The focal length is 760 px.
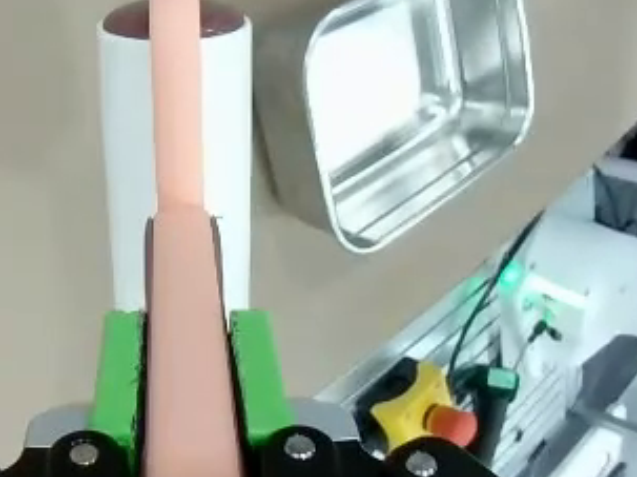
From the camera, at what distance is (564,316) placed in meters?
0.886

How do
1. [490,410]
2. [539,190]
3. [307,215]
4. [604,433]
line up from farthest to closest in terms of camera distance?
[604,433] → [490,410] → [539,190] → [307,215]

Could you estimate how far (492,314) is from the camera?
0.893 metres

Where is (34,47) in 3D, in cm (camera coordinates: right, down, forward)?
(-11.8, -8.0, 29.8)

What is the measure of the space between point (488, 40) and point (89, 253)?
280mm

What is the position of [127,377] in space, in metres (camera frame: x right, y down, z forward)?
(-0.032, 0.024, 0.126)

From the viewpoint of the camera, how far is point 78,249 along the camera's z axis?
33.8 cm

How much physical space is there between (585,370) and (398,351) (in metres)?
0.523

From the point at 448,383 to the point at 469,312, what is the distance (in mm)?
84

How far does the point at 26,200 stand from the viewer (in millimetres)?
313

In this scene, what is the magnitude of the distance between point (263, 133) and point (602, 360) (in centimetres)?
99.6

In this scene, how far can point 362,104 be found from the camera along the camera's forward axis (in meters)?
0.445

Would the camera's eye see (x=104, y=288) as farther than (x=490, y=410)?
No

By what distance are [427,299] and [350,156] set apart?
0.463 feet

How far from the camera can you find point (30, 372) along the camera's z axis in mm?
337

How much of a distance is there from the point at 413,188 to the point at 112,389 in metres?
0.337

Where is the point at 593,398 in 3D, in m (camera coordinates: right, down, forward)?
(0.460, 0.267, 1.199)

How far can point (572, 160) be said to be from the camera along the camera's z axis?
64.7 cm

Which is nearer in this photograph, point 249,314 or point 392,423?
point 249,314

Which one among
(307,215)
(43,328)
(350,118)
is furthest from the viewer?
(350,118)

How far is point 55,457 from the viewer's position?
0.105 meters

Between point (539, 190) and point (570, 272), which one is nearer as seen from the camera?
point (539, 190)

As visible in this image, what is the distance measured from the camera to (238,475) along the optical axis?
4.52 inches
